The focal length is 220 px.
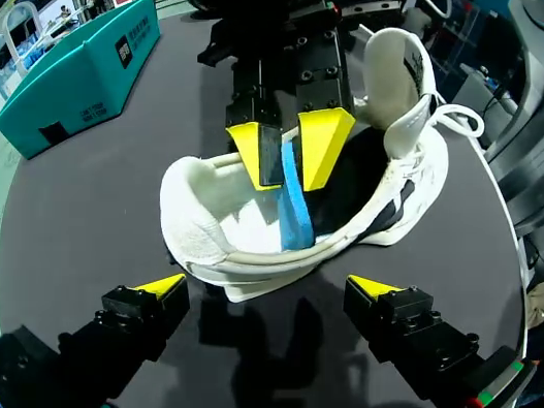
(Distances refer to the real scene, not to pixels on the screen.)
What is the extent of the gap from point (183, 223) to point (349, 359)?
0.179 m

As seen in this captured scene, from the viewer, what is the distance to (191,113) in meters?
0.262

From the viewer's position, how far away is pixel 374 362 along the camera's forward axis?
14.6 cm

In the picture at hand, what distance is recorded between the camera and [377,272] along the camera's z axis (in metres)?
0.184

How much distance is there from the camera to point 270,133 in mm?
128

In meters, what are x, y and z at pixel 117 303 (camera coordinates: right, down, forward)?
(-0.057, 0.036, 0.059)

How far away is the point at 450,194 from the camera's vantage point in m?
0.225

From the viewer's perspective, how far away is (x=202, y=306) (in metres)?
0.167

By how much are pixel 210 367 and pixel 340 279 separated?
0.461ft

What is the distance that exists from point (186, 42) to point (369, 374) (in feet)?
2.099

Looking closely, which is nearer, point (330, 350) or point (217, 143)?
point (330, 350)

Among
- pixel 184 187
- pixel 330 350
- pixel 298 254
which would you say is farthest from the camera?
pixel 330 350

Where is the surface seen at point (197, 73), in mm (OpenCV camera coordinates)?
(-126, -218, 305)

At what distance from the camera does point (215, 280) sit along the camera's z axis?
0.369 ft

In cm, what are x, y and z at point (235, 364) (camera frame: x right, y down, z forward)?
(-3.1, 13.5, 14.6)

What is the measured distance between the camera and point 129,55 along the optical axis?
10.37 inches

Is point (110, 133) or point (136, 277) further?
point (110, 133)

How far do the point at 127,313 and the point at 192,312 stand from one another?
0.120 metres

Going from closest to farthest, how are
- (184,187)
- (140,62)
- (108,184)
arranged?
(184,187) < (108,184) < (140,62)

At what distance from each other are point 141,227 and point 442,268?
32.7 cm

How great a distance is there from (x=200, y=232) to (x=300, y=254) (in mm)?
50

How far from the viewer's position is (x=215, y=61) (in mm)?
134

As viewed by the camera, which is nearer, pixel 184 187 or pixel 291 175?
pixel 184 187
